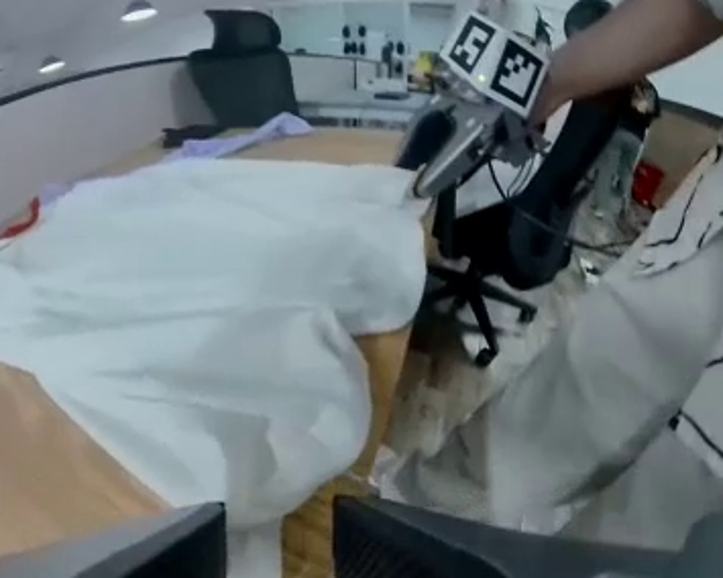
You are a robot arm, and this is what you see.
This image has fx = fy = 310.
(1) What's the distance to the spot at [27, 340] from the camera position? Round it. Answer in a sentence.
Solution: The distance from the camera to the spot at [27, 340] is 0.14 metres.
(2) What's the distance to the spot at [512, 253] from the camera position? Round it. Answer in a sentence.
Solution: The distance from the camera to the spot at [512, 253] is 0.93 metres.
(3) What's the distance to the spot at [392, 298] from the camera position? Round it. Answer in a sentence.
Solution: The distance from the camera to the spot at [392, 298] is 0.22 metres.
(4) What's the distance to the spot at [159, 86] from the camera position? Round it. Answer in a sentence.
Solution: The distance from the camera to the spot at [159, 86] is 0.76 metres.
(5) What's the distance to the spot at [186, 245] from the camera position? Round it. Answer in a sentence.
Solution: The distance from the camera to the spot at [186, 245] is 0.26 metres.
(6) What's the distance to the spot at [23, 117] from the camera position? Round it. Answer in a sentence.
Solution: The distance from the camera to the spot at [23, 117] is 0.39 metres.
